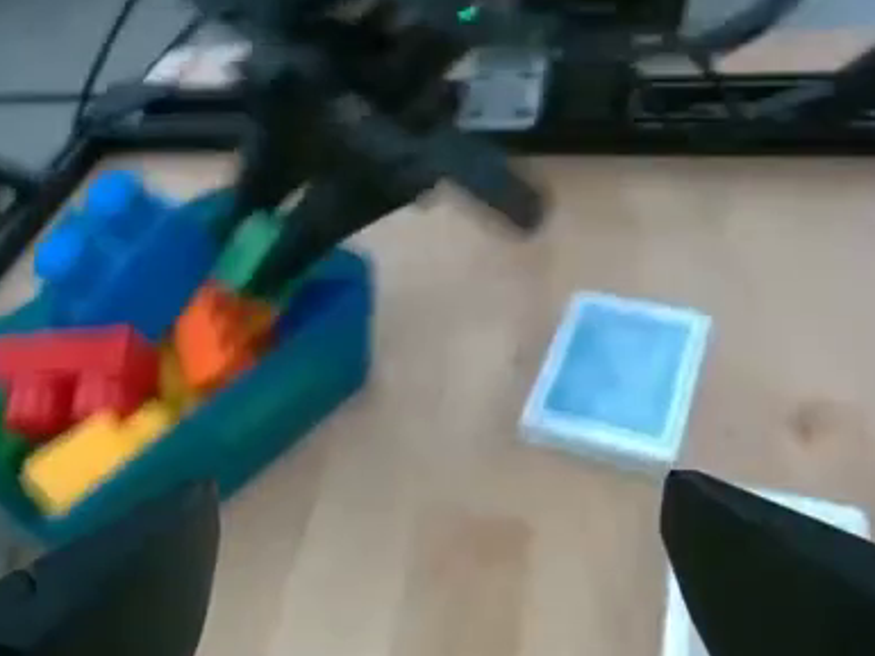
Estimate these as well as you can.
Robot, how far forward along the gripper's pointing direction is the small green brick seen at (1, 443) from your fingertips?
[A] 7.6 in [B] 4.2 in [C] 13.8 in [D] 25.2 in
[A]
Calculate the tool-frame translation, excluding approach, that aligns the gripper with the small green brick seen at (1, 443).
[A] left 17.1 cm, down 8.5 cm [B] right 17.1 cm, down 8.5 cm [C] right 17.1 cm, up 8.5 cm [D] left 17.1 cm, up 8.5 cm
[A]
